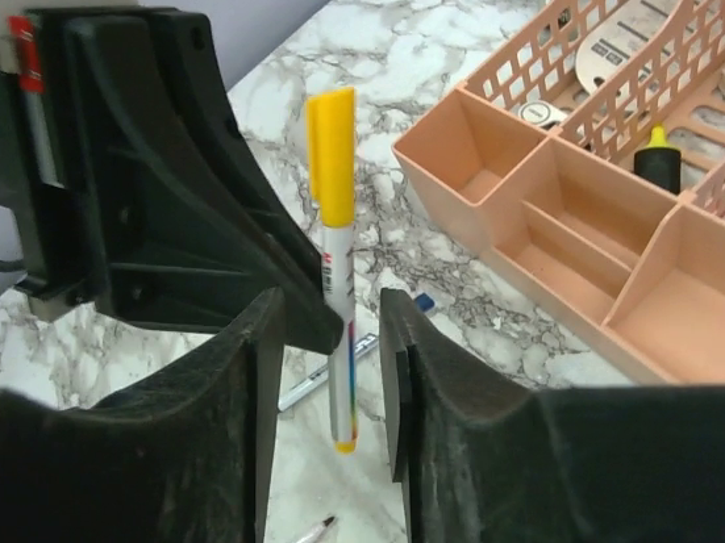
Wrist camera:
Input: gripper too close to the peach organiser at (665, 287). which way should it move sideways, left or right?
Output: left
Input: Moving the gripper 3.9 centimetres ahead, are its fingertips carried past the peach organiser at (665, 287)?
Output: no
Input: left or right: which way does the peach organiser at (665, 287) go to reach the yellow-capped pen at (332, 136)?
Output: left
